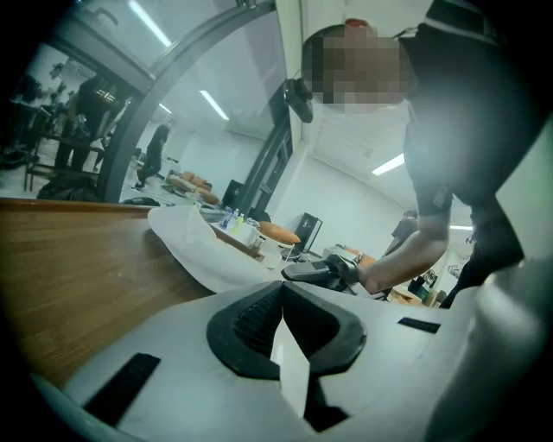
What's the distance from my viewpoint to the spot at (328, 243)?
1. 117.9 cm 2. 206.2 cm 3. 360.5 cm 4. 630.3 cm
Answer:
3.
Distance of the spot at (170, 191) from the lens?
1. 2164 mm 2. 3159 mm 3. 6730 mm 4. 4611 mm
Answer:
2.
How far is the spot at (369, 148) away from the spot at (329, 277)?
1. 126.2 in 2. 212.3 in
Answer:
1.
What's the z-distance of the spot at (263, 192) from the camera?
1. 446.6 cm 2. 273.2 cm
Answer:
2.
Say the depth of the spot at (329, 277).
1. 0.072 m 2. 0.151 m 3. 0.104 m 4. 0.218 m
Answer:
4.
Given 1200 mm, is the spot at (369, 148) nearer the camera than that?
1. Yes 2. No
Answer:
2.
